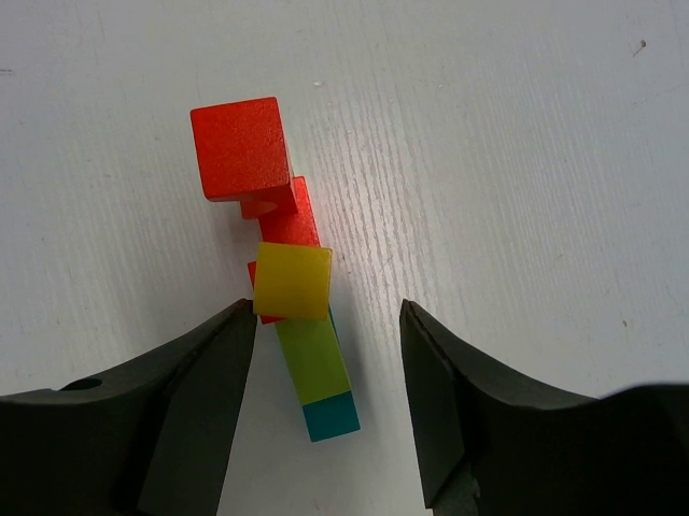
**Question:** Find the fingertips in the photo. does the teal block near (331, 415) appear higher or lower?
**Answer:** Lower

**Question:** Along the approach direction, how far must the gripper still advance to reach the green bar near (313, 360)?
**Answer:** ~0.5 cm

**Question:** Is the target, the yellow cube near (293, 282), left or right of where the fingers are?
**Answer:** Left

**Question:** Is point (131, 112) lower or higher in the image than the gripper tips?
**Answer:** Higher

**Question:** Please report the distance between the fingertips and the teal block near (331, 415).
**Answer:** ~7.9 cm

